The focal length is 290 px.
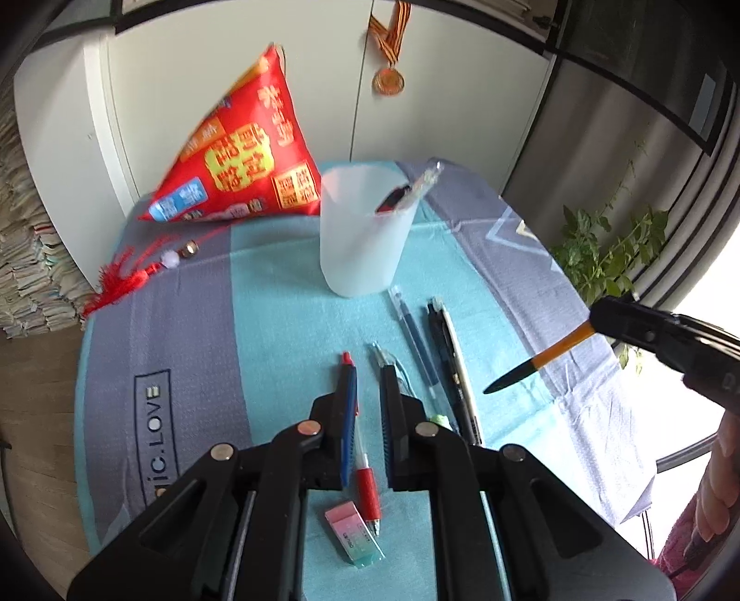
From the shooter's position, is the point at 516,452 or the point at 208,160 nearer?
the point at 516,452

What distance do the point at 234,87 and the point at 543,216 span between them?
0.874 m

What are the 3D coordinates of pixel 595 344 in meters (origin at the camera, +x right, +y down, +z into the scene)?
(0.270, 0.052, 0.261)

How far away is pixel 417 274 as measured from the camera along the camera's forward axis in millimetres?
280

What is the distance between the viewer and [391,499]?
156 millimetres

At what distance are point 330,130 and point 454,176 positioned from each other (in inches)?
11.61

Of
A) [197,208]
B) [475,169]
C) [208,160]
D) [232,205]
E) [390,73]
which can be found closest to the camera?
[208,160]

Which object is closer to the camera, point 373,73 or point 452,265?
point 452,265

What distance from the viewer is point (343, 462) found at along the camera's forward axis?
2.75 inches

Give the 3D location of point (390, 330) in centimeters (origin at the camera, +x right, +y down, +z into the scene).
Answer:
(1.6, 2.4, 23.8)

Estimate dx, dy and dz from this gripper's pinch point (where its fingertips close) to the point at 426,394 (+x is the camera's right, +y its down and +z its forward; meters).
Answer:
(0.042, 0.036, 0.076)

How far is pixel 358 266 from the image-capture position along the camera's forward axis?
0.222 metres

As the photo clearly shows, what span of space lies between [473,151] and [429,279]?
1.990ft

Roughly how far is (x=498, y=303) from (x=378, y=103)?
0.502 m

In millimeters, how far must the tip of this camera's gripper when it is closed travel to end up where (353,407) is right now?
35

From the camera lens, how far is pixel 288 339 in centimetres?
21.9

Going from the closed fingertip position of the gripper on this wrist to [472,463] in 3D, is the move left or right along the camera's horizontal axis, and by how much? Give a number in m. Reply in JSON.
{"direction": "right", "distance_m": 0.026}

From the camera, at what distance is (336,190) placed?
213 millimetres

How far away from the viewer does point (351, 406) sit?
9.4 cm

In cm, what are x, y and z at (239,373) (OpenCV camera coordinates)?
(-10.0, 5.5, 19.4)

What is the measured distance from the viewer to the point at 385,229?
0.633ft

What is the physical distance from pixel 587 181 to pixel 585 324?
2.438 ft

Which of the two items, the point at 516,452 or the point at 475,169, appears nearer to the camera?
the point at 516,452

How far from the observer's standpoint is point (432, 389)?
20.9cm

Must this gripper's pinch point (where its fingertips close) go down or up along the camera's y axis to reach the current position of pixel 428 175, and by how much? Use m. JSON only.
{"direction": "up", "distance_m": 0.115}

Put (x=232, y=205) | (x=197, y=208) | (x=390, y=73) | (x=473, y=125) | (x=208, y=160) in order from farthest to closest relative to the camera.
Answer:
1. (x=473, y=125)
2. (x=390, y=73)
3. (x=232, y=205)
4. (x=197, y=208)
5. (x=208, y=160)

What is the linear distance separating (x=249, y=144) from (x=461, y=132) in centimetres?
61.1
